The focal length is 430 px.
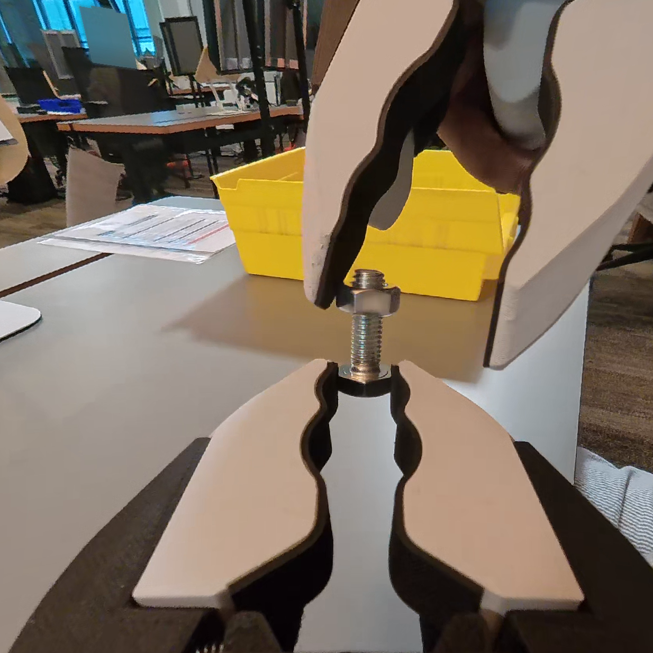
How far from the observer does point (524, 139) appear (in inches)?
6.32

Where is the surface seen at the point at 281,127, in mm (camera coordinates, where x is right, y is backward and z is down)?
(-260, -3074, -1231)

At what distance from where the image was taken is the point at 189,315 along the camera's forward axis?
44.0 cm

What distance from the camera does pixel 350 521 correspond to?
20.6cm

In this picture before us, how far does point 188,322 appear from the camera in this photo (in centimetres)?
42.6

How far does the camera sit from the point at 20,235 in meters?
3.568

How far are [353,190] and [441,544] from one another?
3.55 inches

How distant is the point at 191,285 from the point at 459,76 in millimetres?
402

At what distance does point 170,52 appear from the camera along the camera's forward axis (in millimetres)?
3529

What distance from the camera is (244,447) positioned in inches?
3.58

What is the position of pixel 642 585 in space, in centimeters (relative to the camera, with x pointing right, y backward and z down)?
(4.8, -5.5, 3.9)

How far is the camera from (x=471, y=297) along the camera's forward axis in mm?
415

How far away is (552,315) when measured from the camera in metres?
0.098

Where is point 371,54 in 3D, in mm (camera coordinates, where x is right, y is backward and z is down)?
(13, -124, -68)
